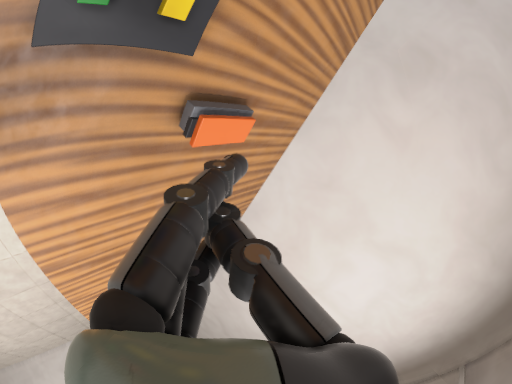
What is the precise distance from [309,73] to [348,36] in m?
0.233

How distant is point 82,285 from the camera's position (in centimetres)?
50.8

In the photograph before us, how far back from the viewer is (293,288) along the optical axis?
0.069 meters

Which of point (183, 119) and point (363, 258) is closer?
point (183, 119)

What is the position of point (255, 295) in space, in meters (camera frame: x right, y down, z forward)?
(0.000, 0.037, 0.070)

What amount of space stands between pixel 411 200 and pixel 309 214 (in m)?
0.654

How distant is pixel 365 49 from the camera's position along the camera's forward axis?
854 millimetres

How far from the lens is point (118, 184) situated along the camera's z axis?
39.6cm

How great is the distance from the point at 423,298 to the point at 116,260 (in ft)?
5.444

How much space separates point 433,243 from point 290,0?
1.290m

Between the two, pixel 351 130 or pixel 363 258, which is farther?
pixel 363 258

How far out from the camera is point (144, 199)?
0.499m

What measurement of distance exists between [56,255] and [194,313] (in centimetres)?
56.8

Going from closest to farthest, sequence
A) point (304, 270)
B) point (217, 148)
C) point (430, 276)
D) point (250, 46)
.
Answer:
point (250, 46), point (217, 148), point (430, 276), point (304, 270)

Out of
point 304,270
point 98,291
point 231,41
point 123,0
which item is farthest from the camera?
point 304,270

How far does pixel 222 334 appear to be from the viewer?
2620 mm

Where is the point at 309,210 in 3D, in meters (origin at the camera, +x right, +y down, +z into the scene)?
(0.348, 0.120, 1.329)

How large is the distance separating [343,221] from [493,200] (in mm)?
956

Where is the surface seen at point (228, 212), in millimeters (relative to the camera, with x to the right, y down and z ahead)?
(-14, 11, 107)

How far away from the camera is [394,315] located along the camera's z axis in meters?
1.063

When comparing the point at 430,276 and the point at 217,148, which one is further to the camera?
the point at 430,276

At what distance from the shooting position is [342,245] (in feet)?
4.049

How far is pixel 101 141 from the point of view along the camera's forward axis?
29.6cm
